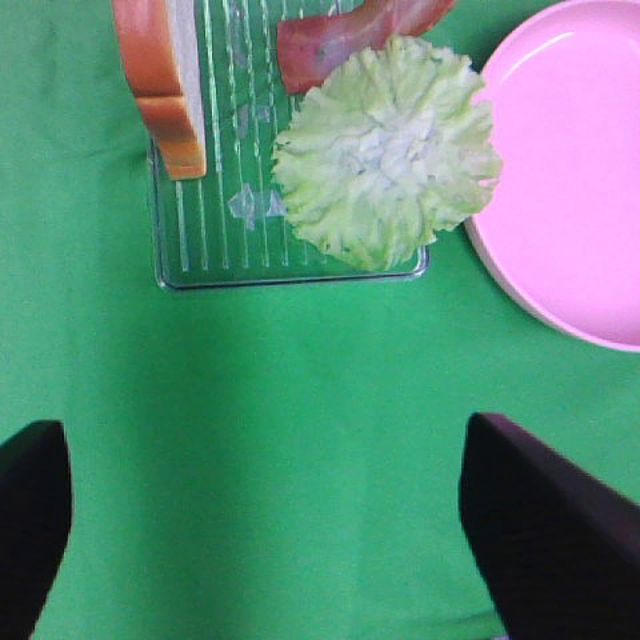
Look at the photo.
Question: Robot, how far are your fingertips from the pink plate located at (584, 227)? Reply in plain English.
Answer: The pink plate located at (584, 227) sits 0.342 m from the gripper's fingertips.

